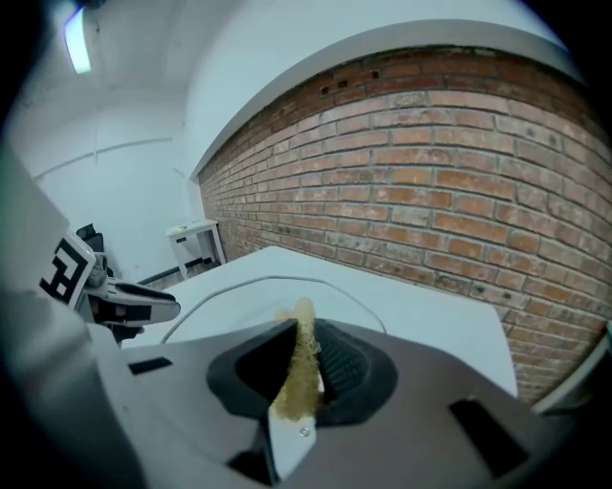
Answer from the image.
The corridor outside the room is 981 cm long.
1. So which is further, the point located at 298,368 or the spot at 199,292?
The spot at 199,292
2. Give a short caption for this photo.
A robot gripper holds a yellowish object above a white table beside a wall.
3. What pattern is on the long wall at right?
Rows of reddish-brown bricks
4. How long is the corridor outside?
The corridor outside the room is 981 cm long.
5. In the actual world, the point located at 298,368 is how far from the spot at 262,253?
518 mm
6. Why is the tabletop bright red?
It isn't red; it's white.
